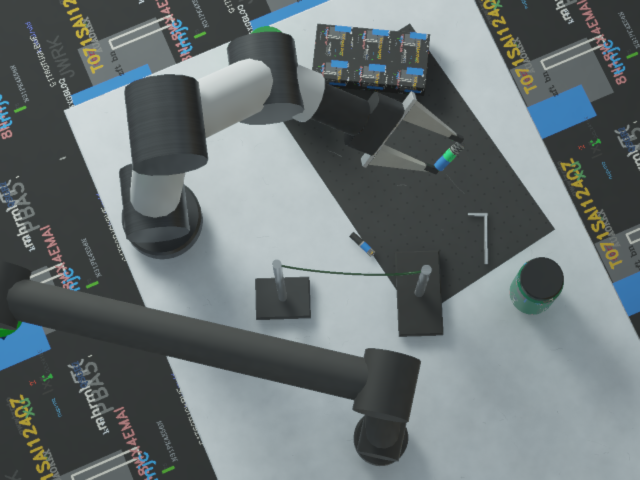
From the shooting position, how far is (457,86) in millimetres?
2271

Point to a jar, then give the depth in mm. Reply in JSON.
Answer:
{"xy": [536, 285], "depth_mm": 2084}

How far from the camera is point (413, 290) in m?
2.19

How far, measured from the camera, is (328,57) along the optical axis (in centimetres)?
224.2

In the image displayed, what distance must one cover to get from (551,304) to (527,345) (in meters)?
0.07

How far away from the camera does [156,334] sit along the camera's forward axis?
5.129ft

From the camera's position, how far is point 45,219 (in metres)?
2.95

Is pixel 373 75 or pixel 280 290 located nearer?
pixel 280 290

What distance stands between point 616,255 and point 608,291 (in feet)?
2.42

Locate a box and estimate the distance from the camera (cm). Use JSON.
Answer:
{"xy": [372, 59], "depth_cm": 224.0}

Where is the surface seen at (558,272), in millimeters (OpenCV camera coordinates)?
(331, 45, 2088)

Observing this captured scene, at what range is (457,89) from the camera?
2.27m

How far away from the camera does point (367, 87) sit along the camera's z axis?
225.5 cm

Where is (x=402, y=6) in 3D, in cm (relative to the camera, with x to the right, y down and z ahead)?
(12.6, -35.6, 229.9)

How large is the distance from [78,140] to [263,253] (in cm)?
32.8

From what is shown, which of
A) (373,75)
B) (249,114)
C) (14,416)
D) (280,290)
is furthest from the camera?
(14,416)

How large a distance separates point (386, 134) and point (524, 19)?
109.4 cm

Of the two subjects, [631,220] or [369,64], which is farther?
[631,220]

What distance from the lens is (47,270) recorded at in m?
2.93
